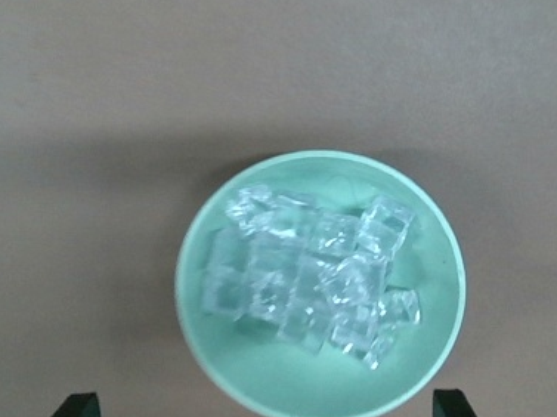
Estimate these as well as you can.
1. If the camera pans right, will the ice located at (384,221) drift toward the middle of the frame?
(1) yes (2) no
1
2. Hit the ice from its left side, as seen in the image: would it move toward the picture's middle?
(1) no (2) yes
1
